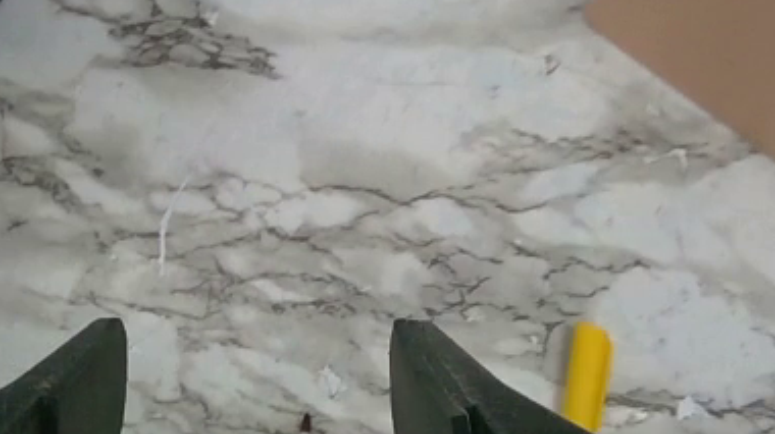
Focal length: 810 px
Q1. right or left: which way should the yellow cap at (582, 373) be moved, in this photo, to come into line with the gripper?
A1. Left

Q2. Is 110 mm of forward travel enough to carry the fingertips beyond the point where they line up with the yellow cap at (582, 373)? Write 1 for yes and 0 for no.
A2. 1

